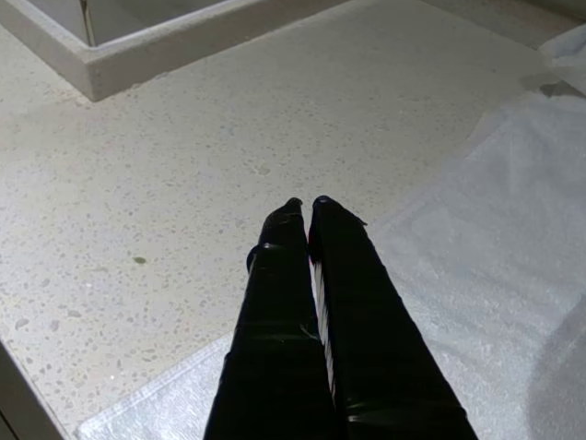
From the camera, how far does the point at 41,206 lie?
441 millimetres

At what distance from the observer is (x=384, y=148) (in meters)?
0.50

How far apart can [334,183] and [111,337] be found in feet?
0.68

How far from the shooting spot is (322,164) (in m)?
0.49

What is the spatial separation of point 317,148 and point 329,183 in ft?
0.15

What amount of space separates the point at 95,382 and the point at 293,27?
0.46 meters

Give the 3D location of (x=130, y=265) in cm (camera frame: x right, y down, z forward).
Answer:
(-11.1, 3.1, 40.1)

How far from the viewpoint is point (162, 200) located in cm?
44.9

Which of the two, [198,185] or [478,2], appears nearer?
[198,185]

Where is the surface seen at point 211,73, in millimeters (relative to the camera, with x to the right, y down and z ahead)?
(-80, -141, 583)

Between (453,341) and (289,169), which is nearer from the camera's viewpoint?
(453,341)

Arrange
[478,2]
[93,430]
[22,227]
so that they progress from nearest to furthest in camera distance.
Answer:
[93,430]
[22,227]
[478,2]

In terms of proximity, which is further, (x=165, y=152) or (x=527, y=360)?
(x=165, y=152)

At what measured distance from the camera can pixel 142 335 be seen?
361mm

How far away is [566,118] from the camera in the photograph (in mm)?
513

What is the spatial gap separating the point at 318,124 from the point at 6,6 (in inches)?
13.69

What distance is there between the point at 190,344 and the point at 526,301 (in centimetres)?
21.4

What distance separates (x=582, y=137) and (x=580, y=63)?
0.247ft

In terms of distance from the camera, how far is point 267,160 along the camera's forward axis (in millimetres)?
489

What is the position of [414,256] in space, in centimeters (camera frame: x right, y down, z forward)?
(8.1, 2.6, 40.9)

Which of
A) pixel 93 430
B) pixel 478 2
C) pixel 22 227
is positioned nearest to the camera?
pixel 93 430

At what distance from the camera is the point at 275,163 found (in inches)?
19.09

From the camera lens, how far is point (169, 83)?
570mm
